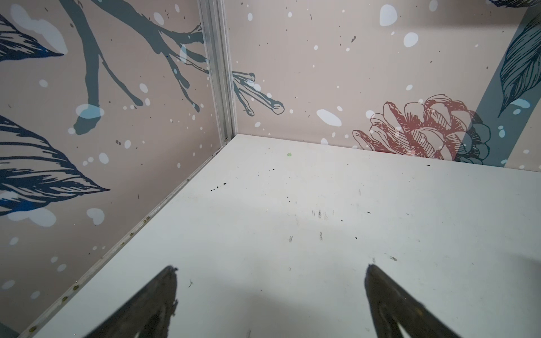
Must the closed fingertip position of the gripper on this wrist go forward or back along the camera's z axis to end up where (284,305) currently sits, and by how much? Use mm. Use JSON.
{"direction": "forward", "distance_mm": 93}

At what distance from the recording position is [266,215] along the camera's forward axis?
28.2 centimetres

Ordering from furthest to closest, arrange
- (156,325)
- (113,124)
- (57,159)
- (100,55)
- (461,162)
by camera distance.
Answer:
(461,162) > (113,124) > (100,55) > (57,159) > (156,325)

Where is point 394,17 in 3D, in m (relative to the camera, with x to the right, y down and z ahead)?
(0.234, -0.256, 0.353)

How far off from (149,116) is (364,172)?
0.399 meters

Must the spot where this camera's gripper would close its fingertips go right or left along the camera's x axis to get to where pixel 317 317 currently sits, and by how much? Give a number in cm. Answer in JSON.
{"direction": "right", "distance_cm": 4.6}

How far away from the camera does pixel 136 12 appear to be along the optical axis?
0.926ft

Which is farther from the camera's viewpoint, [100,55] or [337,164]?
[337,164]

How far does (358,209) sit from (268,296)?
0.175 m

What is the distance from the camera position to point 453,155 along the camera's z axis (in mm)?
422

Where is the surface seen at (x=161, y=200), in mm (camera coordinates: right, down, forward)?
(-212, 66, 374)

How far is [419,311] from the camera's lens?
0.214 ft

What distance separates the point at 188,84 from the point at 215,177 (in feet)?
0.649

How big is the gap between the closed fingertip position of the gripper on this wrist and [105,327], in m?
0.062

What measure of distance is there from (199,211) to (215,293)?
0.392ft

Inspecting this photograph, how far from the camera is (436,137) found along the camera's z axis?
41.9 centimetres

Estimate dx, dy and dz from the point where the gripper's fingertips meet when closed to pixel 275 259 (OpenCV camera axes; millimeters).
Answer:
(8, 54, 132)

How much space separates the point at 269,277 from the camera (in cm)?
20.9

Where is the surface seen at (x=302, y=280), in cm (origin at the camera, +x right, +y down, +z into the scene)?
(3.6, 11.7, 20.6)

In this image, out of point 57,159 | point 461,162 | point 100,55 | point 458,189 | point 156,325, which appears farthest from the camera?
point 461,162

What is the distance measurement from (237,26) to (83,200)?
0.420m

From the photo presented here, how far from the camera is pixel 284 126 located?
1.670 ft

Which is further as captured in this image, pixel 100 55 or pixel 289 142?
pixel 289 142

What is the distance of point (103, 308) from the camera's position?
18.7cm

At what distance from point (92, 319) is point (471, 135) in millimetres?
661

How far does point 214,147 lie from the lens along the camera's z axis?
52.6 cm

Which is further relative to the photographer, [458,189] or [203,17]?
[203,17]
